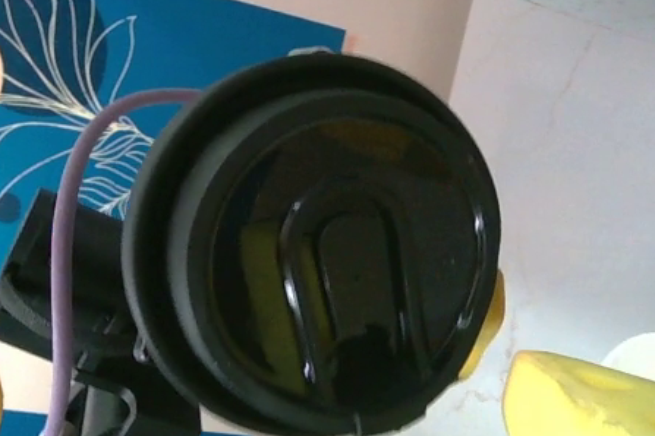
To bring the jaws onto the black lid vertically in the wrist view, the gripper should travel 0.5 inches up.
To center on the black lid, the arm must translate right.
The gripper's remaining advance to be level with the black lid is 1.0 inches.
